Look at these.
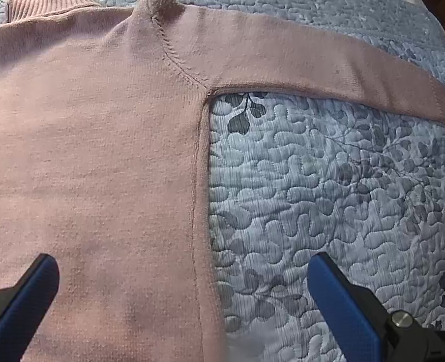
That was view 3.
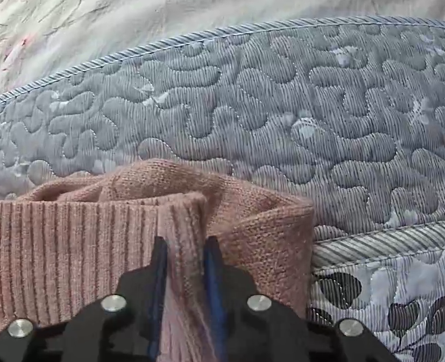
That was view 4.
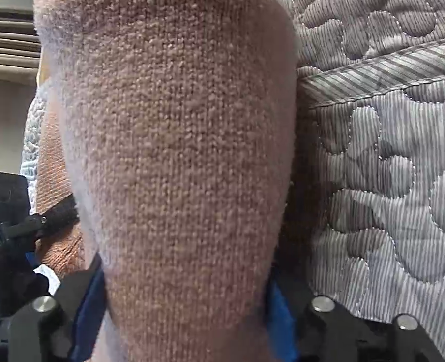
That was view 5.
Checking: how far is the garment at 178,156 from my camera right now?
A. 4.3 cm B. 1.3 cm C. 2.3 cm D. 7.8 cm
D

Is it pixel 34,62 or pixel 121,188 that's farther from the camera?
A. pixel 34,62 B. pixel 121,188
A

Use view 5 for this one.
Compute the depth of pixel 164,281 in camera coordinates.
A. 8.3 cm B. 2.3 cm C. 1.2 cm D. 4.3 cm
A

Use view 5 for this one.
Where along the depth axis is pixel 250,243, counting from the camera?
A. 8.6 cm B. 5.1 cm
A

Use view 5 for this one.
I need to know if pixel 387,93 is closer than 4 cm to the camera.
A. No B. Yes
A

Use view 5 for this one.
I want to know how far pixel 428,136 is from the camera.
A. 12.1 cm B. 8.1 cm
B

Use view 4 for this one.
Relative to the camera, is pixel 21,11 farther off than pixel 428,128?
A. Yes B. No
A

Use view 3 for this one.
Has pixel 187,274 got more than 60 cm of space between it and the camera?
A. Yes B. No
B

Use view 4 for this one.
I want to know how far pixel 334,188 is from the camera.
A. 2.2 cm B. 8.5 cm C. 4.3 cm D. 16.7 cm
D

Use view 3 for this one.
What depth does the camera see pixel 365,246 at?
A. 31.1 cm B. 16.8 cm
A

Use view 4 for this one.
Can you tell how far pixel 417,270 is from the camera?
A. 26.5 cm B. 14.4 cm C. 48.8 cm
B

